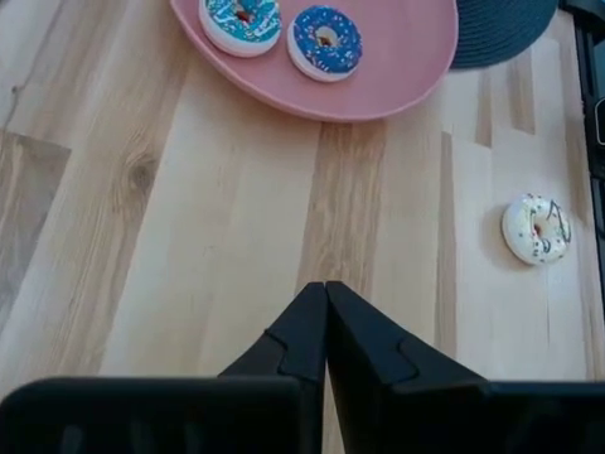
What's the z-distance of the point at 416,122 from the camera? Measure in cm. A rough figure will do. 29cm
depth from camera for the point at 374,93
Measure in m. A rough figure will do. 0.26m
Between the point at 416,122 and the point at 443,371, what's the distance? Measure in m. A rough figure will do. 0.26m
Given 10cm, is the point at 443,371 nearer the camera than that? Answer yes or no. Yes
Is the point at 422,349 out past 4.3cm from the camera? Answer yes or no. Yes
